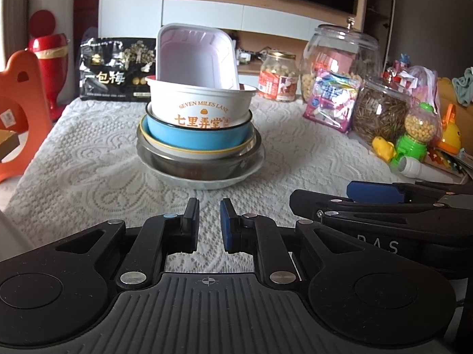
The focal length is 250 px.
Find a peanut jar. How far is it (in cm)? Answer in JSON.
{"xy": [278, 77], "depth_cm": 69.6}
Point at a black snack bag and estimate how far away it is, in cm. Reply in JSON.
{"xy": [115, 72], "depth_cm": 58.6}
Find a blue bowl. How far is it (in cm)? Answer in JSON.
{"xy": [193, 136], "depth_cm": 28.2}
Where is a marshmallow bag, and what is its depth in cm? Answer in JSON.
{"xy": [334, 101], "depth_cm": 57.3}
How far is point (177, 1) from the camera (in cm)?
157.2
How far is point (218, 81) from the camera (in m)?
0.382
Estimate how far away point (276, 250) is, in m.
0.074
